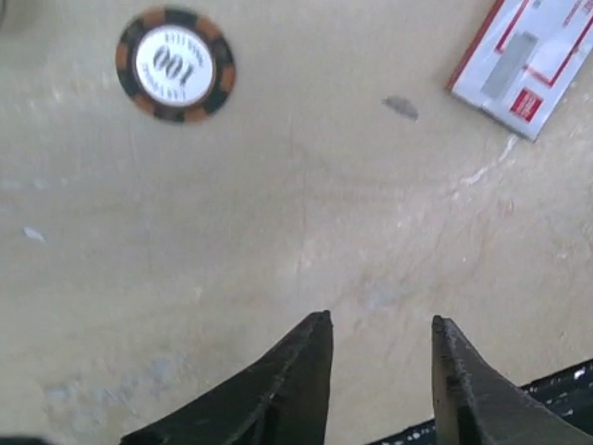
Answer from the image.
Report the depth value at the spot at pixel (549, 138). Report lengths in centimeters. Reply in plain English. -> The range from the camera to the spot at pixel (549, 138) is 21.8 cm.
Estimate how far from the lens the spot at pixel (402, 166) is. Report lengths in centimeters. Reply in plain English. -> The spot at pixel (402, 166) is at a depth of 22.5 cm.
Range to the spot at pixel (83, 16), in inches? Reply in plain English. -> The range from the camera to the spot at pixel (83, 16) is 8.4 in.
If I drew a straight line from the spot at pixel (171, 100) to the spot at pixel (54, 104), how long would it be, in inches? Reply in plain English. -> The actual distance between the spot at pixel (171, 100) and the spot at pixel (54, 104) is close to 1.6 in.
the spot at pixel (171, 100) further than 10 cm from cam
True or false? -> true
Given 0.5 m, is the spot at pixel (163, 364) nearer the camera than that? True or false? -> true
